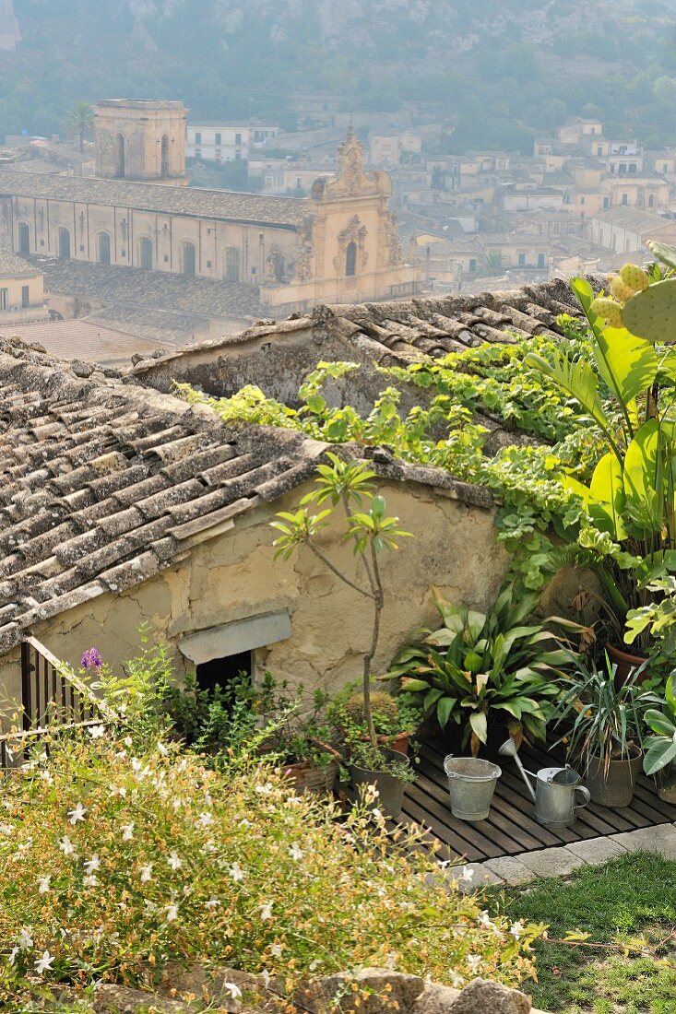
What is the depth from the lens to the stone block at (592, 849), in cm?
585.5
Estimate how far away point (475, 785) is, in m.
6.066
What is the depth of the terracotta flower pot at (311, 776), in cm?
595.7
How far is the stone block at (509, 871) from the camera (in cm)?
563.7
